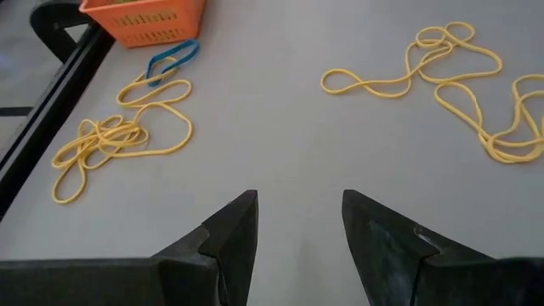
Input: The black frame rail at 51,85 sits on which side of the fingers, left or right?
Output: left
Input: How far away does the black frame rail at 51,85 sit from the point where this was shot in inches? No need to be exact.
Output: 11 inches
Input: How far vertically does the black frame rail at 51,85 sit from the gripper's forward line, in the gripper's own frame in inches? No need to be exact.
Output: up by 1 inch
